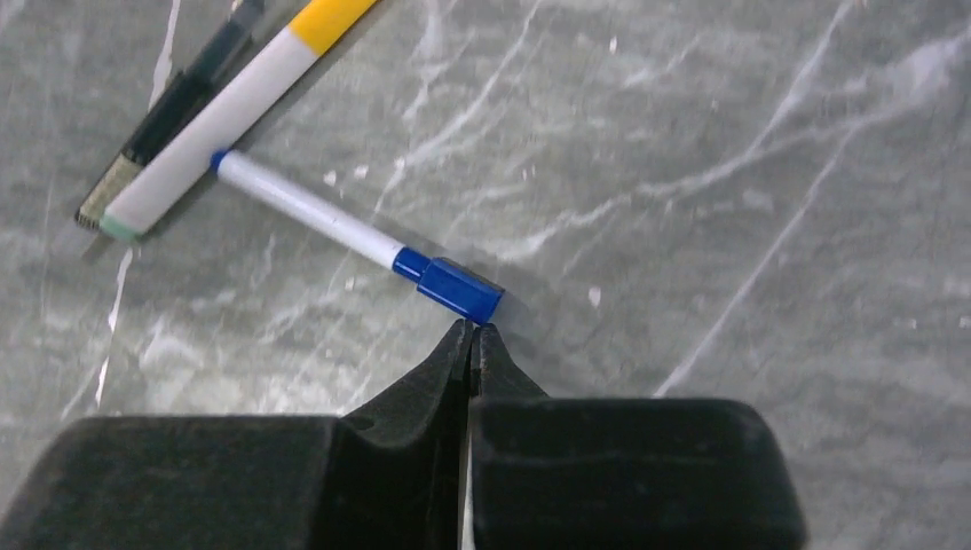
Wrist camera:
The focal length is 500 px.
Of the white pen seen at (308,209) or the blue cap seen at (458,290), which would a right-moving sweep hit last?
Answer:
the blue cap
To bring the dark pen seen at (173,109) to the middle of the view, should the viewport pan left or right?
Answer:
left
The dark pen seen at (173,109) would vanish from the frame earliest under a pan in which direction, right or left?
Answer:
right
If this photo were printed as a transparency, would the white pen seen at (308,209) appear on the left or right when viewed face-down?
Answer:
right
